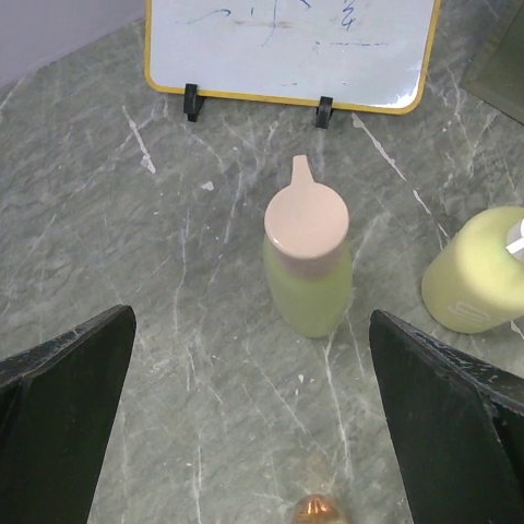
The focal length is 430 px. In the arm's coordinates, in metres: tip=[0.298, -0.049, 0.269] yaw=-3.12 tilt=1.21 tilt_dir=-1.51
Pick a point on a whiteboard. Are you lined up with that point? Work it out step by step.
Whiteboard: at (358, 54)
Going straight down, the gripper lands at: (289, 377)
Error right in the image ≈ 0.080 m
Error up in the image ≈ 0.313 m
Image right, in the arm's axes = (cos(yaw), sin(yaw)) = (cos(-3.12), sin(-3.12)) = (-1.000, -0.022)
Image up, in the arm's axes = (-sin(yaw), cos(yaw)) = (0.022, -1.000)
Move = error right × image right + error up × image up = 0.080 × (-1.000, -0.022) + 0.313 × (0.022, -1.000) = (-0.073, -0.315) m
Goal = tip + move = (0.298, -0.049) + (-0.073, -0.315) = (0.225, -0.364) m
Distance to move = √((-0.073)² + (-0.315)²) = 0.323 m
Lined up (within 0.02 m)? 0.323 ≥ 0.02, so no
